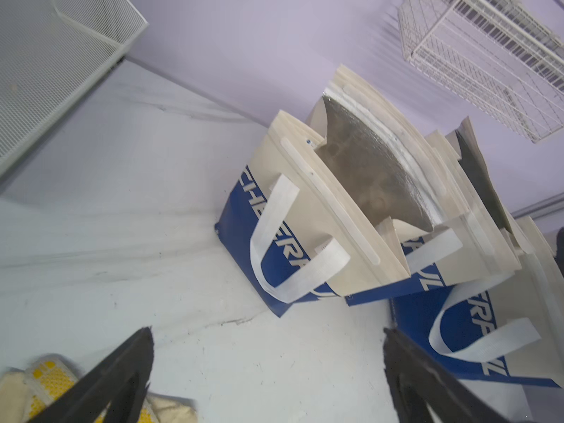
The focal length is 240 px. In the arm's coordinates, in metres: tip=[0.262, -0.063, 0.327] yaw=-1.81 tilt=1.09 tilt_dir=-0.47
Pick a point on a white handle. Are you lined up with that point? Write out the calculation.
White handle: pixel (329, 262)
Where the gripper would land, going straight down: (183, 363)
Offset right in the image: about 0.102 m
Offset up in the image: about 0.077 m
Image right, in the arm's axes = (cos(yaw), sin(yaw)) = (cos(-1.81), sin(-1.81)) = (-0.237, -0.972)
Image up, in the arm's axes = (-sin(yaw), cos(yaw)) = (0.972, -0.237)
Move = offset right * image right + offset up * image up = 0.102 * (-0.237, -0.972) + 0.077 * (0.972, -0.237) = (0.051, -0.117) m
Target = tip + move = (0.262, -0.063) + (0.051, -0.117) = (0.313, -0.180) m
Length of the move = sqrt(0.051^2 + (-0.117)^2) = 0.128 m
Lined up (within 0.02 m)? 0.128 >= 0.02, so no
